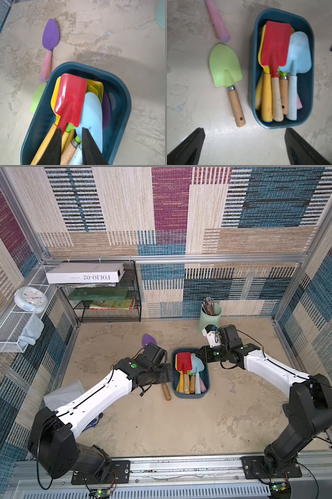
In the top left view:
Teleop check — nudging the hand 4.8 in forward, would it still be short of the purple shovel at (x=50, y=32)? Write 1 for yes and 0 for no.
1

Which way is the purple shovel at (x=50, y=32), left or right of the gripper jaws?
left

